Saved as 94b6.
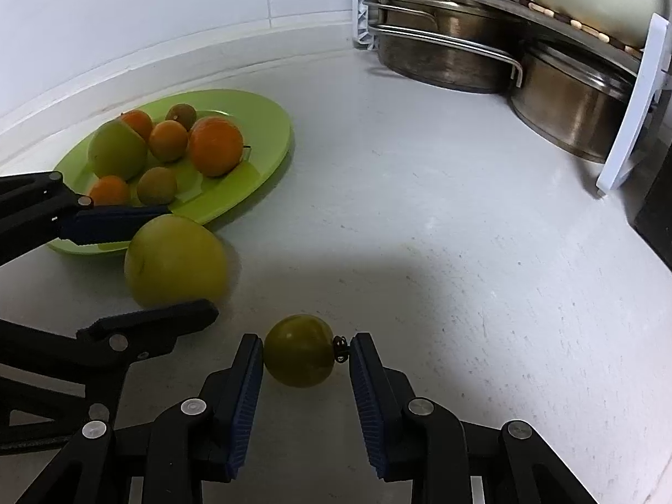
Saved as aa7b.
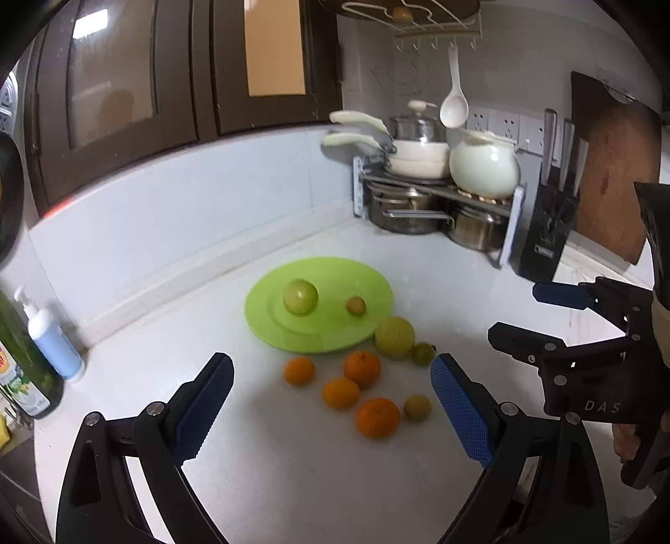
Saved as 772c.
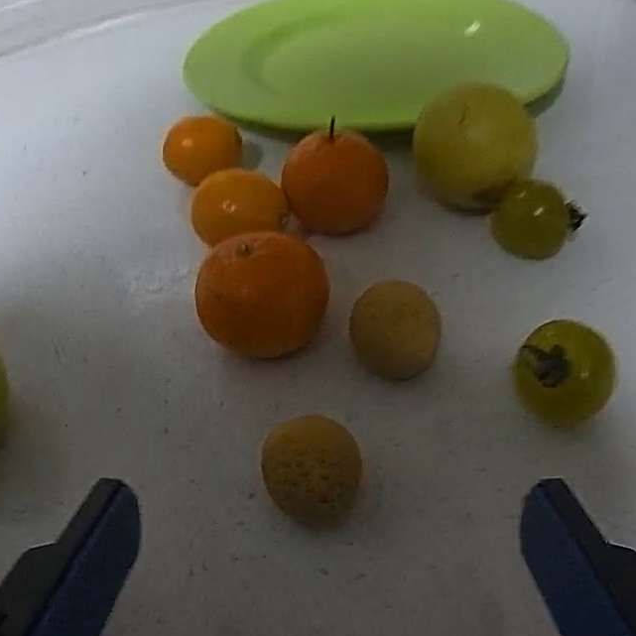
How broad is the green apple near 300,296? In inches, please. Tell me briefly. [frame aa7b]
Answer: Probably around 2 in.
